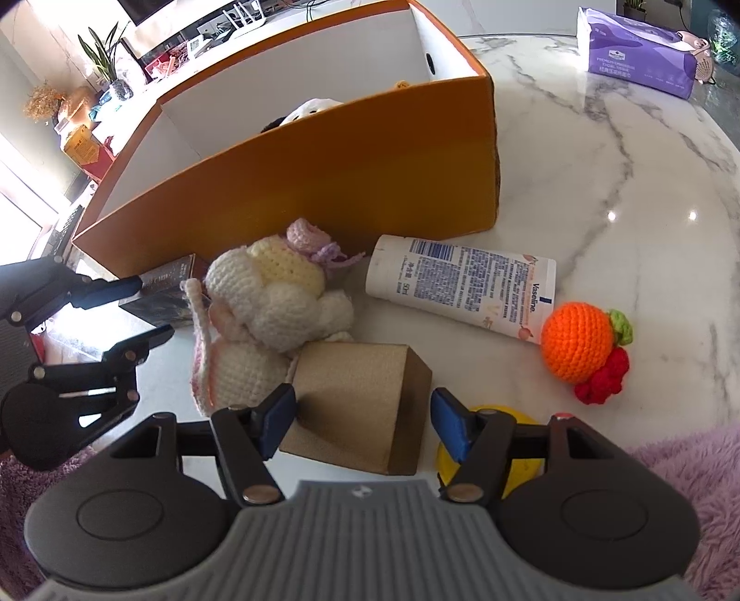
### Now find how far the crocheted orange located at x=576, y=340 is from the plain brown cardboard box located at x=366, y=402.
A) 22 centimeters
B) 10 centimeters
B) 10 centimeters

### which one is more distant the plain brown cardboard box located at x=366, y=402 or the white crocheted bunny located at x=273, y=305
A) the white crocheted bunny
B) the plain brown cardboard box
A) the white crocheted bunny

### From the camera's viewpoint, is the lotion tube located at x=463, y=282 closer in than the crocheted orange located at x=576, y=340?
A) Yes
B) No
B) No

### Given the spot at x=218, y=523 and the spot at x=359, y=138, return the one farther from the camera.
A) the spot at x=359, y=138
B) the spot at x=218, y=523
A) the spot at x=359, y=138

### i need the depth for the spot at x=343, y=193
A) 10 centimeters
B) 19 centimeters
B) 19 centimeters

